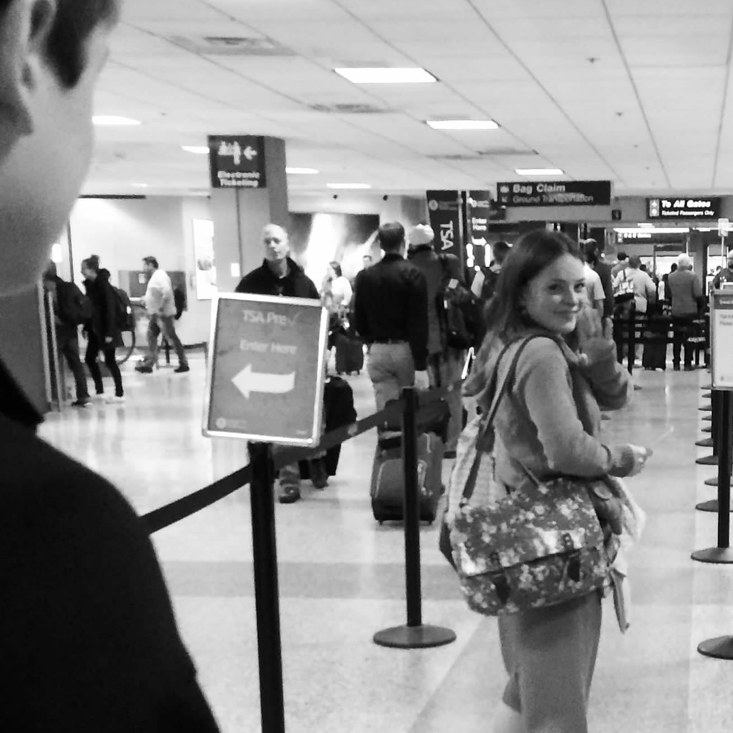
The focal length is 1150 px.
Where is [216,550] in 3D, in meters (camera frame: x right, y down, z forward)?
(-0.81, 0.99, 6.19)

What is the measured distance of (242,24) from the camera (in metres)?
8.26

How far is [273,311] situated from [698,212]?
27.7 metres

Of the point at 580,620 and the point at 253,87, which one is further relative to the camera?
the point at 253,87

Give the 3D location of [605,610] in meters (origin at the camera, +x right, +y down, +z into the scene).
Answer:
(1.06, 1.08, 5.13)

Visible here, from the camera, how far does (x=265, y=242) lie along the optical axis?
295 inches

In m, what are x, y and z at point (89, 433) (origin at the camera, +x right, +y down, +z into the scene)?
(-2.59, 0.62, 10.73)

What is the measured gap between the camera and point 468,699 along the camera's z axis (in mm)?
4066

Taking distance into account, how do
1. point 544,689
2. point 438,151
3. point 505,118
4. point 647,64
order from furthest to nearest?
point 438,151
point 505,118
point 647,64
point 544,689

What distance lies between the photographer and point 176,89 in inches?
449

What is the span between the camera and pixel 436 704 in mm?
4024

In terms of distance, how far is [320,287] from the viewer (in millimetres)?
25695

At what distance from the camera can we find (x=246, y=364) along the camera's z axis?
171 inches

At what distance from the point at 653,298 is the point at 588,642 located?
17593mm

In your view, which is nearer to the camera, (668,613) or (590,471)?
(590,471)

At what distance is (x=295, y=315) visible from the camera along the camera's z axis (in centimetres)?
437

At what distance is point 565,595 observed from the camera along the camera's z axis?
2660mm

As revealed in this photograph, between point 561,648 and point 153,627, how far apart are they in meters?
2.34

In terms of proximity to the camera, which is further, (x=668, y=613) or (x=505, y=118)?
(x=505, y=118)

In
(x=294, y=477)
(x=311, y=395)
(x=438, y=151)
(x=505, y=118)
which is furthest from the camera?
(x=438, y=151)

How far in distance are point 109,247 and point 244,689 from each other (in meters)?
23.0

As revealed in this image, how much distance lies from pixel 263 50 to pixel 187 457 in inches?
132

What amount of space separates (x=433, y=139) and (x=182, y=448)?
8.35 meters
